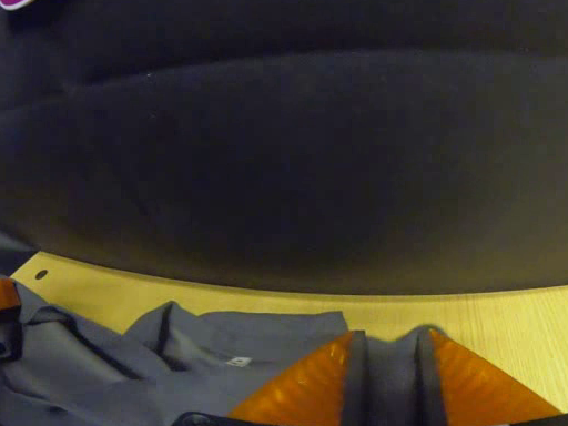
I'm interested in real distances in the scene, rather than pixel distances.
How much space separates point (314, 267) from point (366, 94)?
0.494ft

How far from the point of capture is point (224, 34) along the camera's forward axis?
0.14 meters

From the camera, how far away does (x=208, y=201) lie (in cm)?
21.9

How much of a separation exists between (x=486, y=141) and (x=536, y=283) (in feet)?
0.56

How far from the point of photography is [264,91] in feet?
0.50

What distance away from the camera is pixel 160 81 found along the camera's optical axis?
16.0cm

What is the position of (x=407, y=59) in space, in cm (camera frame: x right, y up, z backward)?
(4.7, 7.0, -12.3)

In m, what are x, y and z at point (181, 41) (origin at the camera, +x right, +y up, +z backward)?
(-0.053, 0.085, -0.141)

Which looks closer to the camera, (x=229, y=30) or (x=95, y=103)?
(x=229, y=30)

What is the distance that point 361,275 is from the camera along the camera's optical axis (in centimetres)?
24.7

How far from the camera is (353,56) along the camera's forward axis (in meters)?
0.13

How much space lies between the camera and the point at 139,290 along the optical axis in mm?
375

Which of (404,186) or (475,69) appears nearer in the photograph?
(475,69)

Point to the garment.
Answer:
(121,372)

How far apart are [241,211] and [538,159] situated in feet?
0.56

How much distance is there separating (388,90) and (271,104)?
2.13 inches

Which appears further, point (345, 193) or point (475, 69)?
point (345, 193)

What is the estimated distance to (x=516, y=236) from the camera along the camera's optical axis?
18.3 cm
